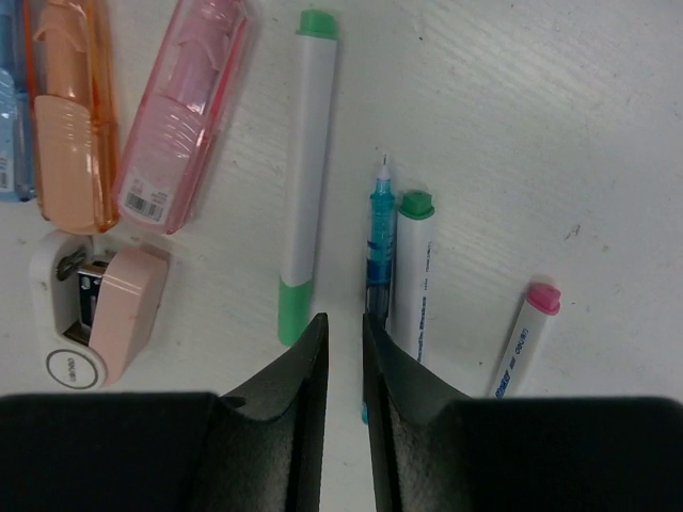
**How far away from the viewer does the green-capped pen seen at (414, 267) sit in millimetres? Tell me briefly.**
160 mm from the camera.

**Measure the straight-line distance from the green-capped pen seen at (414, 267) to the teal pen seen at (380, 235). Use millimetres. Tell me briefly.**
Roughly 19 mm in a straight line.

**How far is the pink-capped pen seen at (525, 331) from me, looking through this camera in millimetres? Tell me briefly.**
It's roughly 167 mm from the lens.

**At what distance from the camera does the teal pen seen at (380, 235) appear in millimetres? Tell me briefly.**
Maybe 153 mm.

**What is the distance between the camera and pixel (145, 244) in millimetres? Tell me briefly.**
170 mm.

